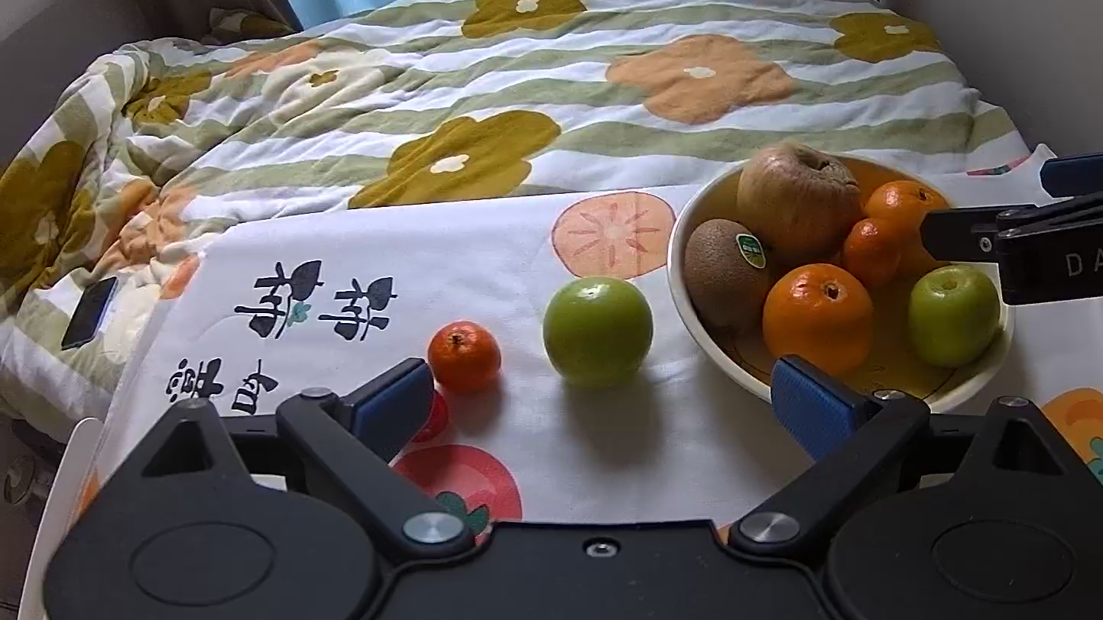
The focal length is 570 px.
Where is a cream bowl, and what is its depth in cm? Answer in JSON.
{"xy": [684, 293], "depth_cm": 27.9}
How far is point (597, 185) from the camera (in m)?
0.68
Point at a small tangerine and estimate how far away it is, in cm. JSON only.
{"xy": [464, 356], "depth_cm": 27.4}
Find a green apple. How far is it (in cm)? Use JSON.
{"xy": [598, 331], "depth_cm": 26.2}
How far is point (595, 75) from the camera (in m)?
0.88
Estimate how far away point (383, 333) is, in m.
0.32
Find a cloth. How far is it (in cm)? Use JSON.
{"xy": [321, 255], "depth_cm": 37.7}
